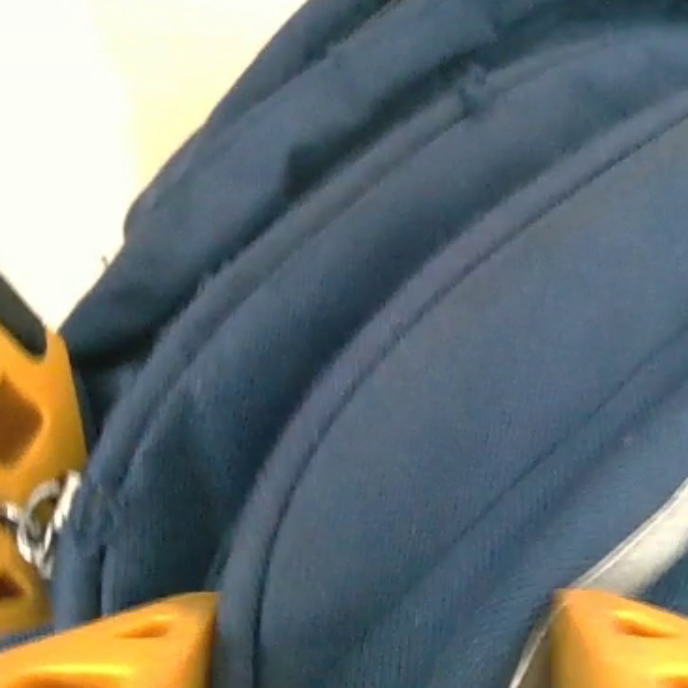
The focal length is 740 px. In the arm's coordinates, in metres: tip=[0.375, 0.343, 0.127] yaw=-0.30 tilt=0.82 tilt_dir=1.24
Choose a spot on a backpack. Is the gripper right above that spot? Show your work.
Backpack: pixel (570, 262)
Going straight down, the gripper lands at: (404, 642)
Offset right in the image ≈ 0.025 m
Offset up in the image ≈ 0.054 m
Image right, in the arm's axes = (cos(yaw), sin(yaw)) = (cos(-0.30), sin(-0.30)) = (0.955, -0.296)
Image up, in the arm's axes = (-sin(yaw), cos(yaw)) = (0.296, 0.955)
Move = offset right · image right + offset up · image up = 0.025 · (0.955, -0.296) + 0.054 · (0.296, 0.955) = (0.040, 0.044) m
New position = tip + move = (0.375, 0.343) + (0.040, 0.044) = (0.415, 0.387) m
Distance to move = √(0.040² + 0.044²) = 0.059 m
Lined up (within 0.02 m)? 0.059 ≥ 0.02, so no
